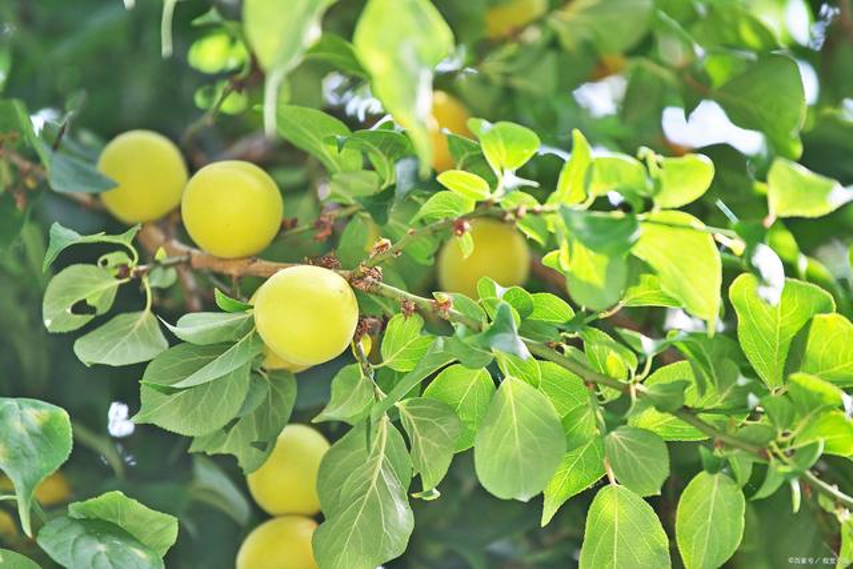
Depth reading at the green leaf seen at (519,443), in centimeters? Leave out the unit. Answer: 49.4
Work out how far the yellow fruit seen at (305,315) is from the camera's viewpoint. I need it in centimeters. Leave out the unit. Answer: 51.4
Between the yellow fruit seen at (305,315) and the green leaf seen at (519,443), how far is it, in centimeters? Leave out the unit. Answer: 7.5
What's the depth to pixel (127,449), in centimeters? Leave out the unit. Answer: 74.5
